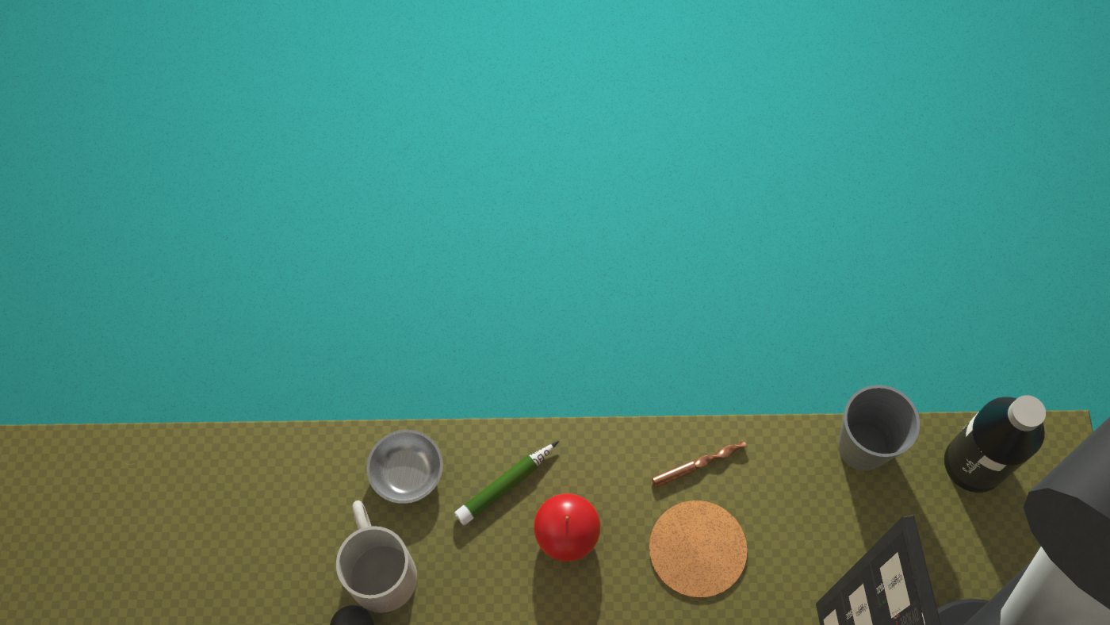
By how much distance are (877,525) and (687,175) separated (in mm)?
1047

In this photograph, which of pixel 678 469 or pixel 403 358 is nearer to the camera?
pixel 678 469

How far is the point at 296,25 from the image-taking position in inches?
91.86

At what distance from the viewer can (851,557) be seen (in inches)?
49.13

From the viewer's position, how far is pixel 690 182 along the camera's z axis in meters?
2.19

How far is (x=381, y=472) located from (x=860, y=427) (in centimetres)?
49.7

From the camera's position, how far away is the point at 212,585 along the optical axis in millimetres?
1243

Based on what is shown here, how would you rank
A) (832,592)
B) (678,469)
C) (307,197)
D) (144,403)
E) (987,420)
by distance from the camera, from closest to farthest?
1. (832,592)
2. (987,420)
3. (678,469)
4. (144,403)
5. (307,197)

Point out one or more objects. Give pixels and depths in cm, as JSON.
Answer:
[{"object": "bottle", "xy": [996, 442], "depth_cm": 116.4}, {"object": "marker", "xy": [502, 485], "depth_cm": 126.4}]

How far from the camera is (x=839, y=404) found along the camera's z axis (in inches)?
79.79

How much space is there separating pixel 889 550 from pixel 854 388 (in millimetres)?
1167

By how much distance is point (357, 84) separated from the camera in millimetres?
2280

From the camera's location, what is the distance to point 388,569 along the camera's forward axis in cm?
124.4

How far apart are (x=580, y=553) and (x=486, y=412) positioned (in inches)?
32.73

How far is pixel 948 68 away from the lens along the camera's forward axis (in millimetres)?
2281

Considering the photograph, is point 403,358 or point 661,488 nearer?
point 661,488

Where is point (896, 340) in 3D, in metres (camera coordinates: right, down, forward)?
(0.566, 0.047, 2.070)

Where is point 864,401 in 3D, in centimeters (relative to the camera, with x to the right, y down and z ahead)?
(31.0, 8.9, 125.1)
